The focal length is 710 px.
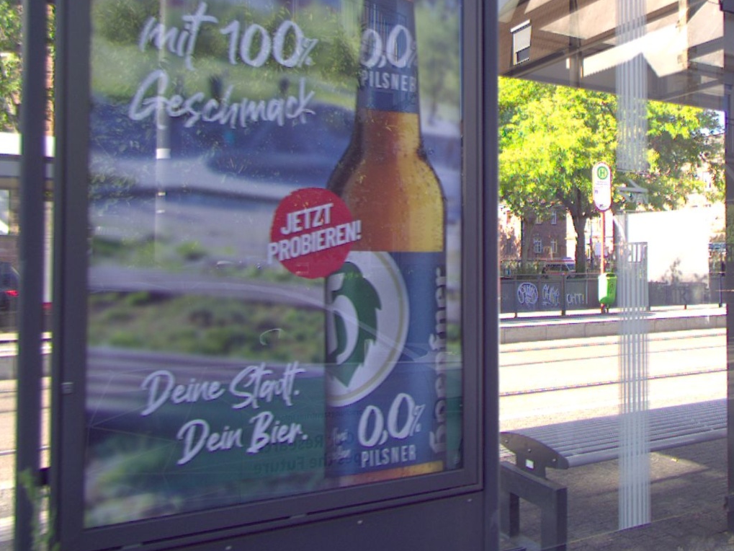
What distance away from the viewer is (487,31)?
92.7 inches

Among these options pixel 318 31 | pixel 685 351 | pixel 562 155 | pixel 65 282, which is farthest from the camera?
pixel 562 155

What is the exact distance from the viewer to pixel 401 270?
7.61 feet

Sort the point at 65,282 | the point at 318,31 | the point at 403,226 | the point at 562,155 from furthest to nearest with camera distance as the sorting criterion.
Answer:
the point at 562,155, the point at 403,226, the point at 318,31, the point at 65,282

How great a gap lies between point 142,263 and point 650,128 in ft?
106

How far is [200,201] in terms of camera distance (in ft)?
6.89

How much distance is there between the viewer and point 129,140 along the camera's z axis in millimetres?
2012

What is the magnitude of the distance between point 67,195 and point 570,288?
16.2 metres

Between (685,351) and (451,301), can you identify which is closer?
(451,301)

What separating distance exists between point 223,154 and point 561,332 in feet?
41.4

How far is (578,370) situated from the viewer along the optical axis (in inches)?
365

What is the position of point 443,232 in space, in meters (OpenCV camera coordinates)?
(0.26, -0.14, 2.36)

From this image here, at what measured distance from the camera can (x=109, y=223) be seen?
1981mm

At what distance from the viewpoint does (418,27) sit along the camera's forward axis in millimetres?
2305

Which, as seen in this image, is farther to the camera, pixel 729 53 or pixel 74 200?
pixel 729 53

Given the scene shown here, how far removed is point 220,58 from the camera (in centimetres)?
209

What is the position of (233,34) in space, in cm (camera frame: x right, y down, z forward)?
(-39, -67, 209)

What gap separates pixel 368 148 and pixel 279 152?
0.29m

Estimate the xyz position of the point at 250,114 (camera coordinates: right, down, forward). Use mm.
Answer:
(-339, -458, 2130)

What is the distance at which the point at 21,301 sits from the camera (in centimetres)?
187

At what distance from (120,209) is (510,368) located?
798 centimetres

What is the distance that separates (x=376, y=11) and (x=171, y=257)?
0.98 metres

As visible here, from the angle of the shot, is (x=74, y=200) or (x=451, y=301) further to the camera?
(x=451, y=301)
